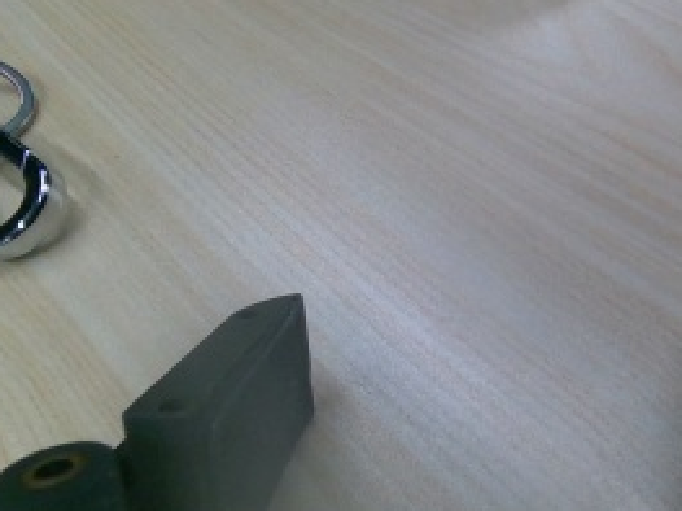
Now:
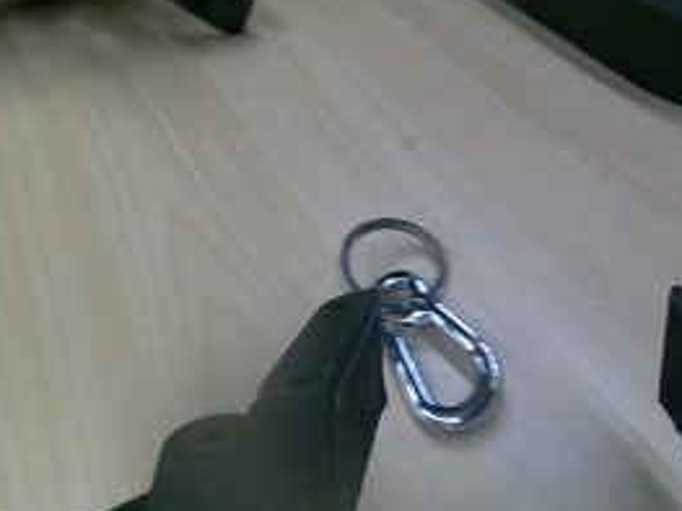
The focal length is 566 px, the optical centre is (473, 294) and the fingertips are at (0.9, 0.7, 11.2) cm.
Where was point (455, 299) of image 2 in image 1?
[41, 132]
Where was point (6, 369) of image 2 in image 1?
out of view
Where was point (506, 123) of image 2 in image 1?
out of view
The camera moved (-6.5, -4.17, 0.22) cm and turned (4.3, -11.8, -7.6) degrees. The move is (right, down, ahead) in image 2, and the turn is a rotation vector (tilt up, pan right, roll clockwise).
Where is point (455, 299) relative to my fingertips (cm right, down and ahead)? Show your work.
In image 1: (41, 132)
Lens distortion: small
With the camera's turn undone = (41, 132) rotated by (-4.3, 11.8, 7.6) degrees = (227, 152)
Parallax in x = 227 - 455 = -228 px
Pixels from centre = 227 - 473 = -246 px
Depth = (focal length × move right - pixels from centre × move ahead) / parallax = (566 × (-6.5) - (-246) × 0.22) / (-228) = (-3679 - (-54.12)) / (-228) = -3624.88 / (-228) = 15.9 cm
Right of the camera = (x - centre x) × depth / focal length = (455 - 473) × 15.9 / 566 = -0.5 cm
Down from the camera = (y - centre y) × depth / focal length = (299 - 294) × 15.9 / 566 = 0.1 cm
From the fingertips = (right, down, depth) - fingertips = (-0.5, 0.1, 15.9) - (0.9, 0.7, 11.2) = (-1.4, -0.6, 4.7) cm
If I closed now, would that point be between the fingertips? no
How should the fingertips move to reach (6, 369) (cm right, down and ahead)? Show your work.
In image 1: out of view, so can't triangulate
Estimated depth ≈ 16.0 cm
Right of the camera ≈ -13.4 cm
Down from the camera ≈ 2.1 cm
From the fingertips = (right, down, depth) - fingertips = (-13.4, 2.1, 16.0) - (0.9, 0.7, 11.2) = (-14.3, 1.4, 4.8) cm
If I closed now, would that point be between the fingertips? no
